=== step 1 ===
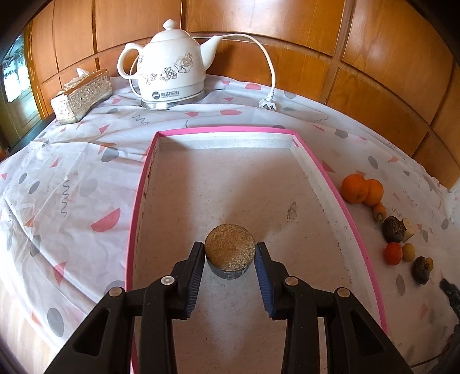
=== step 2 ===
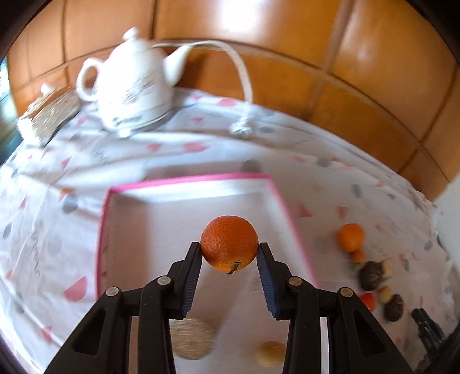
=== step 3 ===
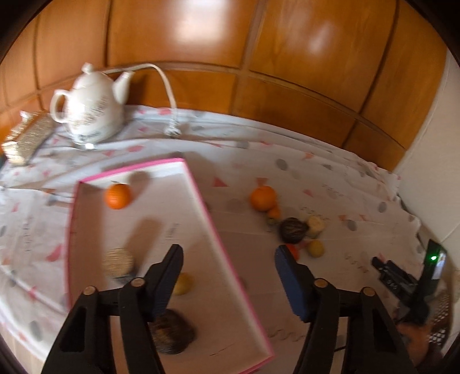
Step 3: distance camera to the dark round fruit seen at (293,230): 24.1cm
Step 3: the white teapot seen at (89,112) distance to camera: 25.0cm
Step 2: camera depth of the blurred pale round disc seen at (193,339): 9.6cm
